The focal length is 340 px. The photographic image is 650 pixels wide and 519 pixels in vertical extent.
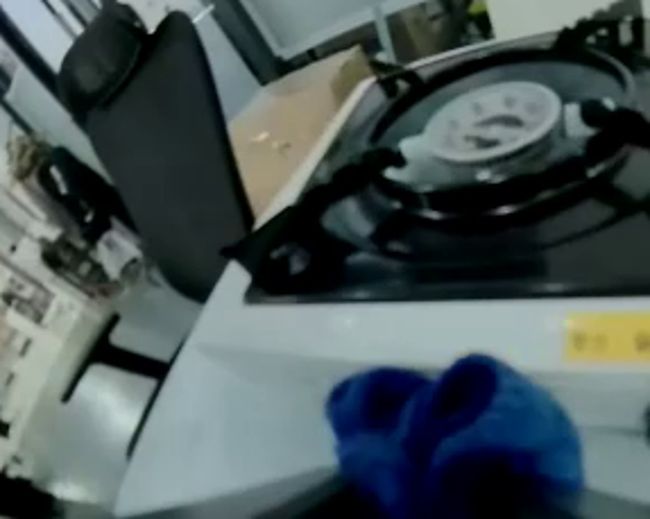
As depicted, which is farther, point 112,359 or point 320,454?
point 112,359

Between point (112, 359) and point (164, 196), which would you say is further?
point (112, 359)

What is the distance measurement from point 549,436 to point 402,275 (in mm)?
69

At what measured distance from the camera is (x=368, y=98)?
248 mm

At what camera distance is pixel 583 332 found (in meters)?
0.066

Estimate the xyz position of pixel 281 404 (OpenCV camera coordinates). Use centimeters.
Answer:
(-3.1, 9.3, 21.4)

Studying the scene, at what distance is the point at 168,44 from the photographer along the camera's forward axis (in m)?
0.473

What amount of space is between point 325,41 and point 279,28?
0.650 ft

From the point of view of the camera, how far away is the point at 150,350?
7.265ft

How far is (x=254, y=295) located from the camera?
6.29 inches

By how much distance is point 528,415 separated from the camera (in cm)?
6.5

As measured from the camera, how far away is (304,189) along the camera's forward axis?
0.202 metres

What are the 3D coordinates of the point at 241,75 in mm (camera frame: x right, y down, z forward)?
(-426, -872, 1599)

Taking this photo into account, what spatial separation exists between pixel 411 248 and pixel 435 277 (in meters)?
0.019

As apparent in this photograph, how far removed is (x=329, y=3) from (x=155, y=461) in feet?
4.795

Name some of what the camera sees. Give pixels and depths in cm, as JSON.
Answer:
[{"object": "bunched blue cloth", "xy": [447, 443], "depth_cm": 7.0}, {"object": "portable stove", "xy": [553, 220], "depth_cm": 9.2}]

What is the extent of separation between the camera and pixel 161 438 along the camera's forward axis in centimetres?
26.9

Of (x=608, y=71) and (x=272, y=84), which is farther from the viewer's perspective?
(x=272, y=84)
